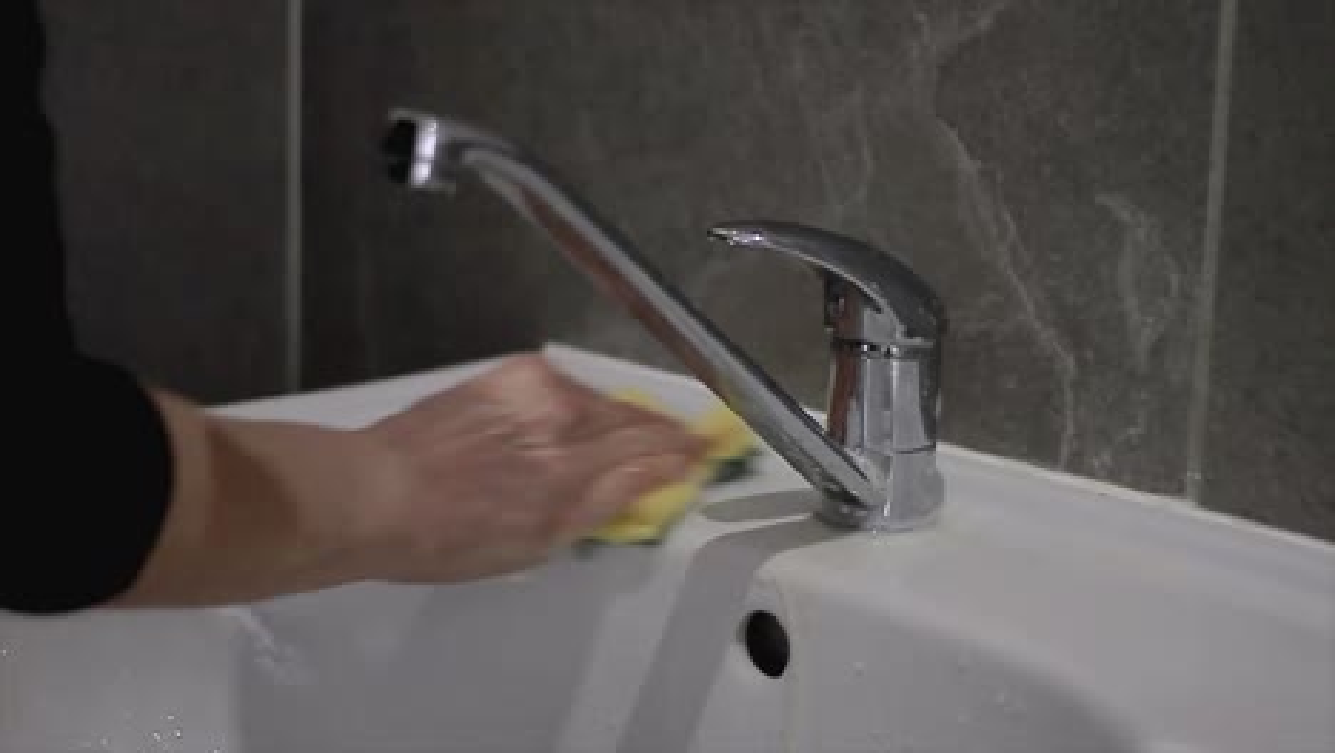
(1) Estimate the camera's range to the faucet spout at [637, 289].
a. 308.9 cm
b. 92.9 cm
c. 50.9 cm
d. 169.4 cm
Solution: b.
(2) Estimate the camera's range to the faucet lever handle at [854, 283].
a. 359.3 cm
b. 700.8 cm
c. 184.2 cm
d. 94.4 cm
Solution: d.
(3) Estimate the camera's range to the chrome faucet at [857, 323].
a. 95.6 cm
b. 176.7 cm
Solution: a.
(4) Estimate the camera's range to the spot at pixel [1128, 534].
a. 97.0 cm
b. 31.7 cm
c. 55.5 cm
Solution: a.
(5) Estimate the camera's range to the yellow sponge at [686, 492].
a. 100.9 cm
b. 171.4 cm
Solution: a.
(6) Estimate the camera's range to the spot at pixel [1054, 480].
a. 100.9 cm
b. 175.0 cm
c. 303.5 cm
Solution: a.
